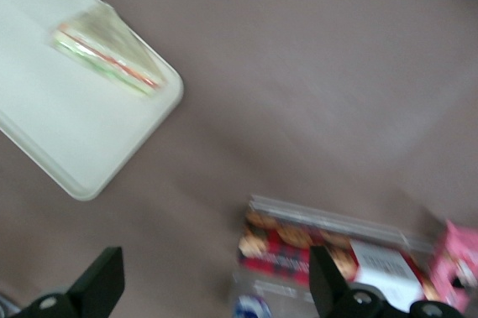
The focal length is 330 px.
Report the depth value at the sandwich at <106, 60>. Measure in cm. 42.5 centimetres.
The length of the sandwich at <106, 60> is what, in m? 0.138 metres.
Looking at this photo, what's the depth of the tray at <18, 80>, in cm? 51.8 centimetres.
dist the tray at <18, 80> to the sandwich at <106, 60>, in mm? 204 millimetres.
